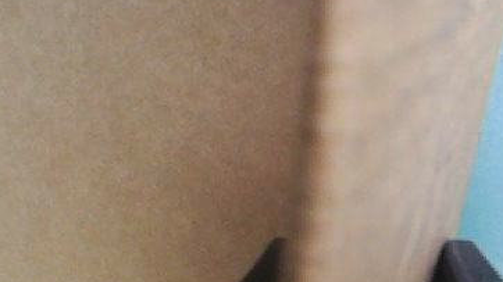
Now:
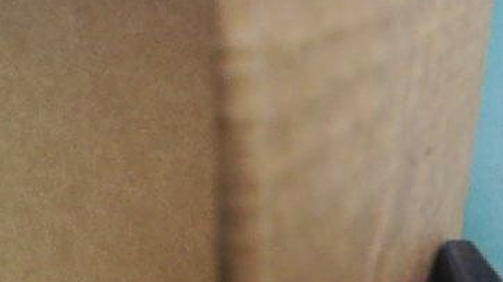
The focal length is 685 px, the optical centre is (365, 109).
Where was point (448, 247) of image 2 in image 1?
on the gripper
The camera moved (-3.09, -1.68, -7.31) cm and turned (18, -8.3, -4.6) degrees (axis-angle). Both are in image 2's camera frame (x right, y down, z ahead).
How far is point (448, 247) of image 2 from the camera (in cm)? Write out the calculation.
In image 1: it moves with the camera, so can't triangulate
Estimated depth ≈ 11.5 cm
